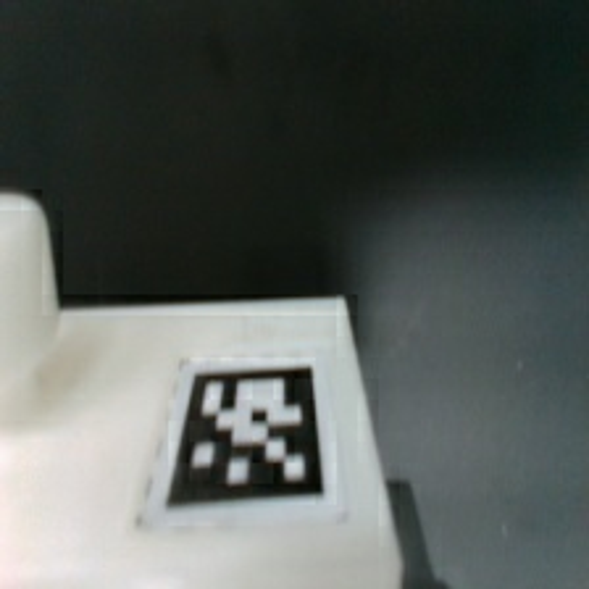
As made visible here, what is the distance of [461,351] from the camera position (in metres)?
0.102

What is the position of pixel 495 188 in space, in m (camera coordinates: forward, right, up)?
(0.094, 0.044, 0.013)

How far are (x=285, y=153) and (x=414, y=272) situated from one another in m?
0.034

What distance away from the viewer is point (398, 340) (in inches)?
3.97

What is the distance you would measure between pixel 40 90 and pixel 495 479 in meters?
0.121

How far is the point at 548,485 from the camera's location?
4.31 inches

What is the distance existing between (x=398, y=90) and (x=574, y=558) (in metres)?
0.089

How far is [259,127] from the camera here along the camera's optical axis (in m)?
0.091

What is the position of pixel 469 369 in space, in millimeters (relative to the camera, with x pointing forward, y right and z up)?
(103, 42, -11)

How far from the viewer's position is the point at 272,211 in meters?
0.095

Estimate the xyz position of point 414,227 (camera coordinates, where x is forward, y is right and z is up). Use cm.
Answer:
(9.5, 2.7, 0.8)

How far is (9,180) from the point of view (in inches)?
3.69

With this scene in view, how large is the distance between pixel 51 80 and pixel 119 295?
30 mm

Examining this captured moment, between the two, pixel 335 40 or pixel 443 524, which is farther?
pixel 443 524

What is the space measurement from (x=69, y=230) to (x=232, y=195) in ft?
0.124

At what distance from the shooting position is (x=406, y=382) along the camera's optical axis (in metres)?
0.103

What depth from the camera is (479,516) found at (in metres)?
0.111

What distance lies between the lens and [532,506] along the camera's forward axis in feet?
0.363

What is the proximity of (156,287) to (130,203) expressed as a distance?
12 mm
